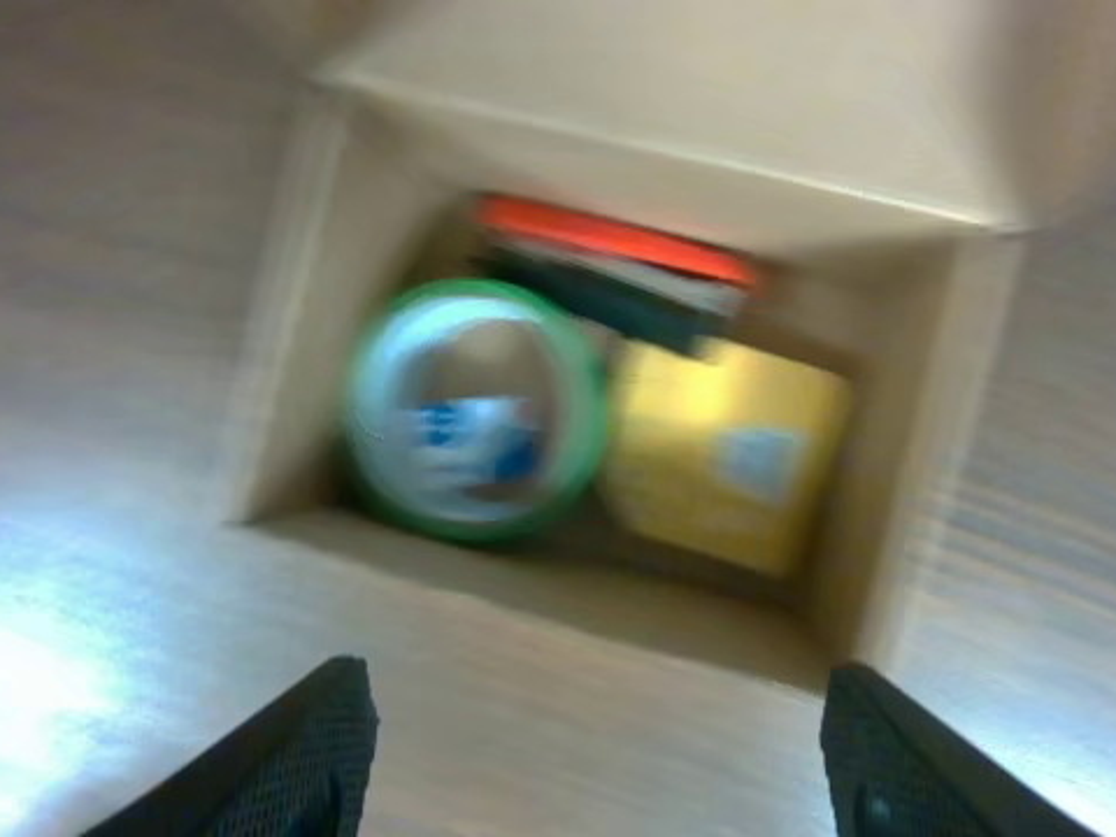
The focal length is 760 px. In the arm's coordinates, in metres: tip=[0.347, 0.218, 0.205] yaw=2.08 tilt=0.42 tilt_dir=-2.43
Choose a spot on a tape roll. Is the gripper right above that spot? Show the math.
Tape roll: at (449, 305)
Where the gripper would land: (648, 500)
Error right in the image ≈ -0.070 m
Error up in the image ≈ 0.071 m
Image right, in the arm's axes = (cos(yaw), sin(yaw)) = (cos(2.08), sin(2.08)) = (-0.487, 0.873)
Image up, in the arm's axes = (-sin(yaw), cos(yaw)) = (-0.873, -0.487)
Move = error right × image right + error up × image up = -0.070 × (-0.487, 0.873) + 0.071 × (-0.873, -0.487) = (-0.028, -0.096) m
Target = tip + move = (0.347, 0.218) + (-0.028, -0.096) = (0.319, 0.122) m
Distance to move = √((-0.028)² + (-0.096)²) = 0.100 m
Lined up (within 0.02 m)? 0.100 ≥ 0.02, so no
